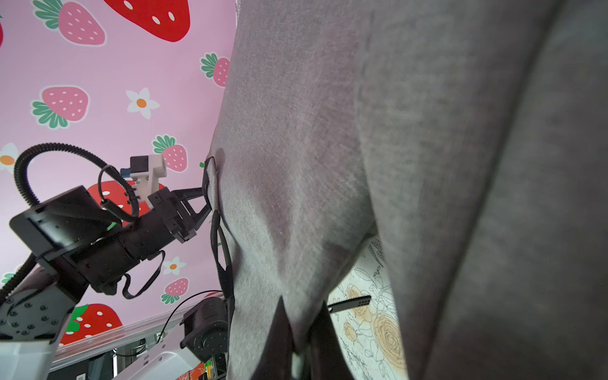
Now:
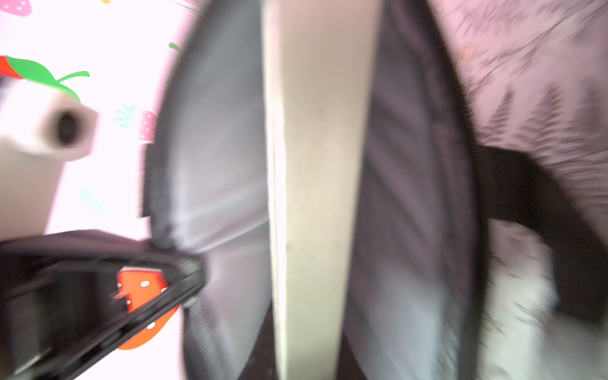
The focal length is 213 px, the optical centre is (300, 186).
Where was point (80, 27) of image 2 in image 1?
out of view
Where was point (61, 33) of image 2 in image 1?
out of view
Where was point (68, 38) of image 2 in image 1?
out of view
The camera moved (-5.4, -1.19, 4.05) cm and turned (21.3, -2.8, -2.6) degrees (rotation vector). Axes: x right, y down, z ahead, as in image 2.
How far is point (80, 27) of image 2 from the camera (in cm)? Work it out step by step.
In image 1: out of view, so can't triangulate
Depth ≈ 42.7 cm
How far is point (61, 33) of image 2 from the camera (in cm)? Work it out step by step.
In image 1: out of view, so can't triangulate
Depth ≈ 41.5 cm
